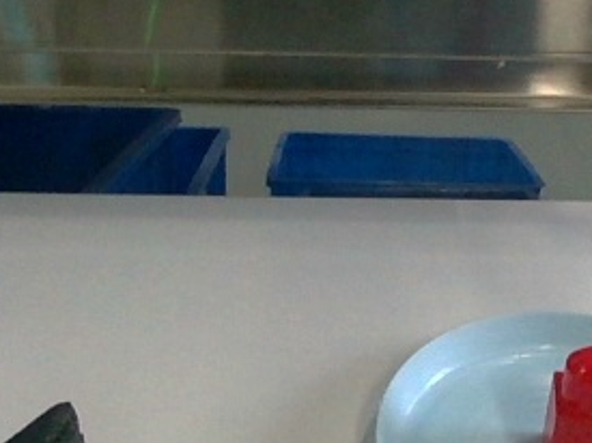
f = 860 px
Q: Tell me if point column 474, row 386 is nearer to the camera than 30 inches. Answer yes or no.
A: yes
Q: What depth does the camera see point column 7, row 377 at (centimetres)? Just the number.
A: 43.6
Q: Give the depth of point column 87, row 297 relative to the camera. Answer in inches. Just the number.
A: 19.5
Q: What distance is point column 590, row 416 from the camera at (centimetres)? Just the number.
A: 33.5
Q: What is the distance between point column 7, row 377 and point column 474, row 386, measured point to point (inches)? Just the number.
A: 9.0
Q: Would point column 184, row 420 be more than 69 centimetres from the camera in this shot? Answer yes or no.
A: no
